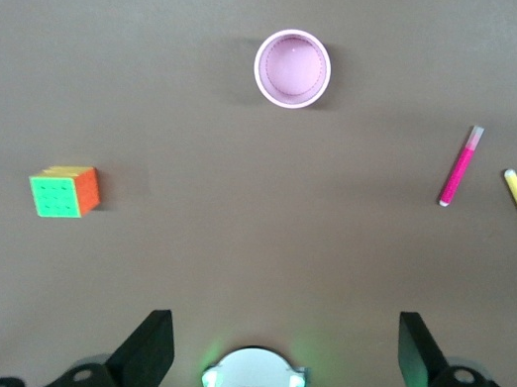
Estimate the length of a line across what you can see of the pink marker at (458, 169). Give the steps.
Actual span ~ 13.1 cm
Edges: (442, 205), (479, 127)
Span in pixels = sqrt((479 - 442)**2 + (205 - 127)**2) = 86 px
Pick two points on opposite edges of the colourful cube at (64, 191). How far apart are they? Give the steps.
Actual span ~ 7.7 cm
Edges: (64, 166), (64, 217)
Span in pixels = 217 - 166 = 51 px
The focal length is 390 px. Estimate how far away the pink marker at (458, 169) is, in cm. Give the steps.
Depth = focal length * actual span / span in pixels = 390 * 13.1 / 86 = 59.4 cm
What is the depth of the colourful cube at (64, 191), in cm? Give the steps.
Depth = focal length * actual span / span in pixels = 390 * 7.7 / 51 = 58.9 cm
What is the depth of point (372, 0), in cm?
51.7
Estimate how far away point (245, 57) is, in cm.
53.9
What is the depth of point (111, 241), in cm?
63.1
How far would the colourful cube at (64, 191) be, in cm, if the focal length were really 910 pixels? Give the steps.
Depth = focal length * actual span / span in pixels = 910 * 7.7 / 51 = 137.4 cm
